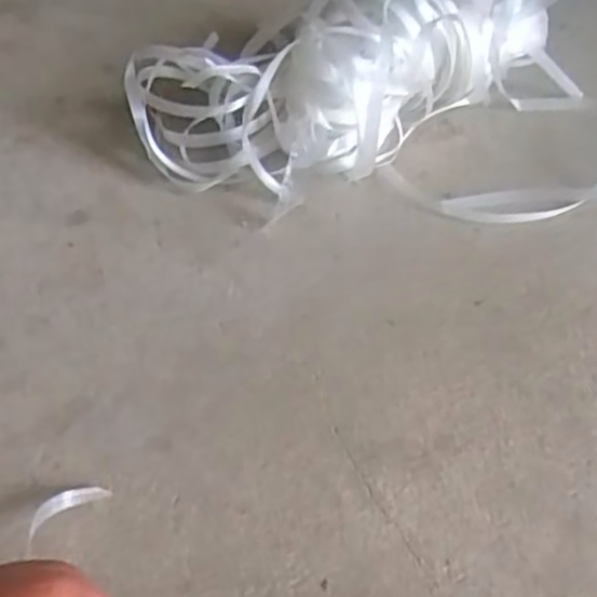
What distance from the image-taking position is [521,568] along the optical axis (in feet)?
1.336

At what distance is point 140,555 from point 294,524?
86 mm

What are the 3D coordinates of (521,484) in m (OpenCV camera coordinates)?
(0.127, 0.106, 0.441)

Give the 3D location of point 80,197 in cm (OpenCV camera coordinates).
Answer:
(-18.5, -8.6, 65.9)

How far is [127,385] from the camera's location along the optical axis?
20.28 inches

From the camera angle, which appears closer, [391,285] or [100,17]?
[391,285]

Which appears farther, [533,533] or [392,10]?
[392,10]

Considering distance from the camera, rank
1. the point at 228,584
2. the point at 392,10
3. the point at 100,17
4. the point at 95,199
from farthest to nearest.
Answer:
the point at 100,17
the point at 95,199
the point at 392,10
the point at 228,584

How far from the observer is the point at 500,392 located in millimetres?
484

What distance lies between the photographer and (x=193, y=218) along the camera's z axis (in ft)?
2.035

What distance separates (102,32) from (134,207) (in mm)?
345

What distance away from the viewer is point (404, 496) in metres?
0.438

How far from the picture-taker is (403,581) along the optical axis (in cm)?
40.7

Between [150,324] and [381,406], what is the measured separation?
7.02 inches

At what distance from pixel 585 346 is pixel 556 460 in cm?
9.2

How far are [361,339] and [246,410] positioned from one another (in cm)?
9.1

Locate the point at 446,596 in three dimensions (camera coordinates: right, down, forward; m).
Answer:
(0.076, 0.153, 0.400)

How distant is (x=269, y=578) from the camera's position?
1.354 feet

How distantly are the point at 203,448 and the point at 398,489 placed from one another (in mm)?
121

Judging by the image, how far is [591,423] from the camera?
18.32 inches

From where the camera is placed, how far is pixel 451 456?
45.6 cm

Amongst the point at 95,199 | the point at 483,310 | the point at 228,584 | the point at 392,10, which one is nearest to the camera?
the point at 228,584
